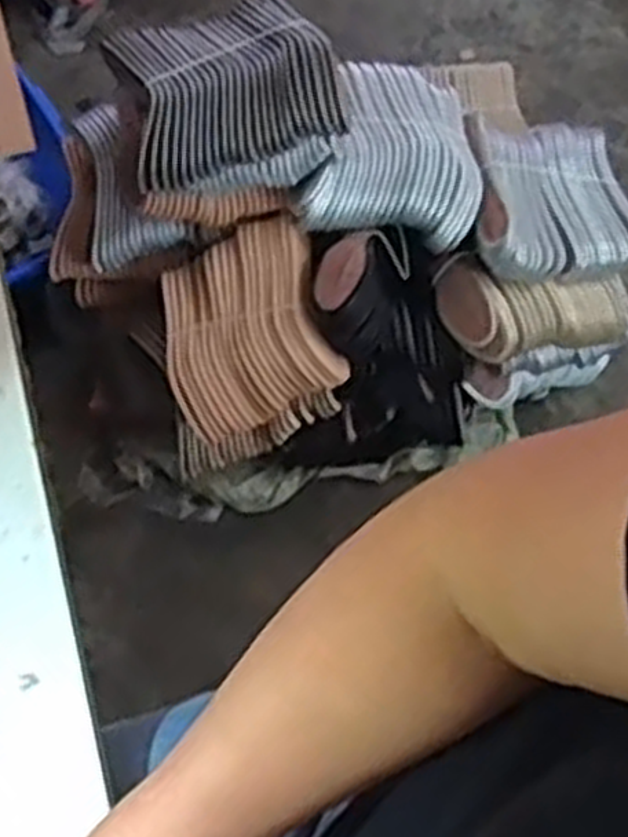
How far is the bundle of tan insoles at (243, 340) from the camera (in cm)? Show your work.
Endpoints: (215, 242), (280, 446)
Physical span: about 27.4 cm
Span in pixels = sqrt((280 - 215)^2 + (446 - 242)^2) = 214 px
Focal length: about 1070 px
Depth = focal length * physical span / span in pixels = 1070 * 27.4 / 214 = 137.0 cm
